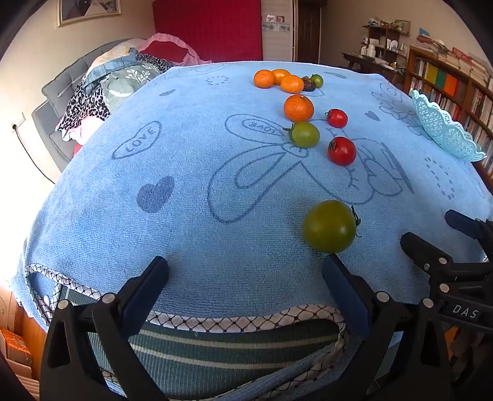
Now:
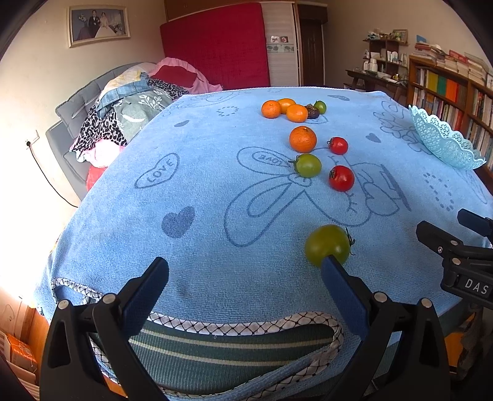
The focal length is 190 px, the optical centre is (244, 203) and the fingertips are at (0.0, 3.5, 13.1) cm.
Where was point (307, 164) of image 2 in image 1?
[304, 133]
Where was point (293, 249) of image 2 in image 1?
[288, 227]
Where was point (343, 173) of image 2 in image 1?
[344, 145]
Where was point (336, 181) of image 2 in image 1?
[336, 153]
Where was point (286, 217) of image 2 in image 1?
[279, 190]
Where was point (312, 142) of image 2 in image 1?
[309, 112]
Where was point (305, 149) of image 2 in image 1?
[300, 118]
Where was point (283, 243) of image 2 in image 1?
[276, 220]
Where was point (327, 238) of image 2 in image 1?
[330, 216]
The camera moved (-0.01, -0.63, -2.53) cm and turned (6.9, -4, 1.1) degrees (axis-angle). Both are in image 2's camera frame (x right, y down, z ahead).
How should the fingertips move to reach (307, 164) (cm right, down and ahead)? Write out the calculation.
In image 1: (304, 133)
Lens distortion: small
Corrected for the turn = (304, 133) rotated by (-6.9, 4, -1.1) degrees = (315, 155)
Shift in y = 155 - 164 = -9 px, too small to triangulate
Depth by eye ≈ 19.8 cm
Right of the camera ≈ 6.9 cm
Down from the camera ≈ -4.3 cm
From the fingertips = (right, down, depth) - fingertips = (6.9, -4.3, 19.8) - (0.0, 3.5, 13.1) = (6.9, -7.8, 6.7) cm
Between the fingers? no
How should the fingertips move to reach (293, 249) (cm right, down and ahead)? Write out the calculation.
In image 1: (288, 227)
Lens distortion: too large to triangulate
Depth by eye ≈ 14.9 cm
Right of the camera ≈ 4.0 cm
Down from the camera ≈ 3.7 cm
From the fingertips = (right, down, depth) - fingertips = (4.0, 3.7, 14.9) - (0.0, 3.5, 13.1) = (4.0, 0.2, 1.8) cm
Between the fingers? no
